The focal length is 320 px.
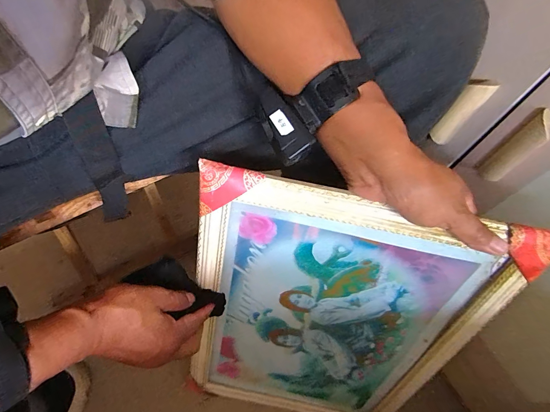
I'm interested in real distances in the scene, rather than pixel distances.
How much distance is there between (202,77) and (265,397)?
54.9 centimetres

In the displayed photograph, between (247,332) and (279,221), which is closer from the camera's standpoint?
(279,221)

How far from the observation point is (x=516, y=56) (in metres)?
0.360

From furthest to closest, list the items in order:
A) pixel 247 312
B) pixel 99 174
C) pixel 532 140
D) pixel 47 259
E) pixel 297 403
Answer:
1. pixel 47 259
2. pixel 297 403
3. pixel 247 312
4. pixel 532 140
5. pixel 99 174

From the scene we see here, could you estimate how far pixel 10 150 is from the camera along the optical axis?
252mm

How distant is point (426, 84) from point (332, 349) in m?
0.375

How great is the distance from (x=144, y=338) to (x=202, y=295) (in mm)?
106

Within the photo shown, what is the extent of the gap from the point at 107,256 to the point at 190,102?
47.2 centimetres

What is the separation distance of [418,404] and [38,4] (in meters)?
0.801

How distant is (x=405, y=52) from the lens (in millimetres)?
322

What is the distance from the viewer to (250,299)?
17.50 inches

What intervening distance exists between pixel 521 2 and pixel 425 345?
402 mm

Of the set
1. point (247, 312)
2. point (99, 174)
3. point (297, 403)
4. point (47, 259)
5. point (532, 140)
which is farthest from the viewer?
point (47, 259)

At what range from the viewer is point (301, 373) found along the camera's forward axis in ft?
1.762

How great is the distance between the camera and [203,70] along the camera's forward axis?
335mm

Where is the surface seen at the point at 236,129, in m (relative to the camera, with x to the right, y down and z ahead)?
(-0.042, -0.081, 0.338)

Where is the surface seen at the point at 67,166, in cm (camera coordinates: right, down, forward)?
(-20.0, -3.8, 29.0)

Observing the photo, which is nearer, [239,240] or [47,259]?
[239,240]

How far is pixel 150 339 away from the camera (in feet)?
1.013

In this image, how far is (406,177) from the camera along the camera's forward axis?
0.280 meters

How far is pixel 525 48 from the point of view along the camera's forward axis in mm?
351

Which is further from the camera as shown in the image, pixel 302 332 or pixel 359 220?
pixel 302 332

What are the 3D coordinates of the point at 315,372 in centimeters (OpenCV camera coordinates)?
(6.5, 27.5, 53.1)
